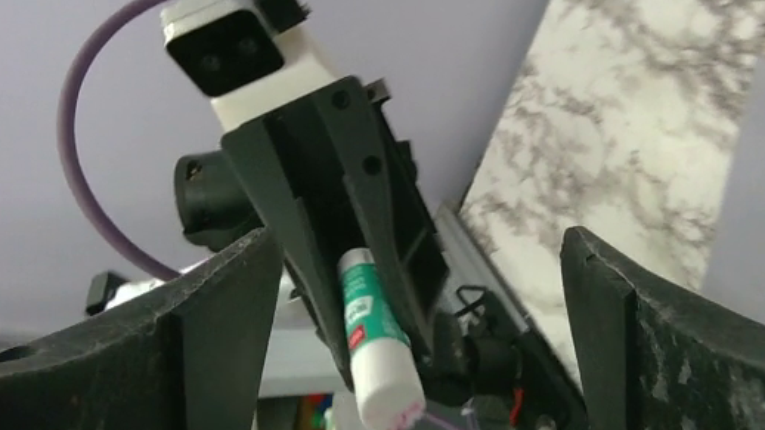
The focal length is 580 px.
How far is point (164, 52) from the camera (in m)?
0.651
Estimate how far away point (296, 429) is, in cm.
270.5
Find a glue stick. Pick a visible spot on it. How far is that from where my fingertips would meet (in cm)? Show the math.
Where the fingertips would meet: at (420, 239), depth ~ 14.9 cm
Glue stick: at (387, 387), depth ~ 17.5 cm
Ahead = object depth - fingertip depth = 17.5 - 14.9 = 2.6 cm
Right of the fingertips ~ -1.1 cm
Down from the fingertips ~ 4.9 cm
Total distance = sqrt(ahead**2 + right**2 + down**2) = sqrt(2.6**2 + (-1.1)**2 + 4.9**2) = 5.7 cm
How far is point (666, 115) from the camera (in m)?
0.533
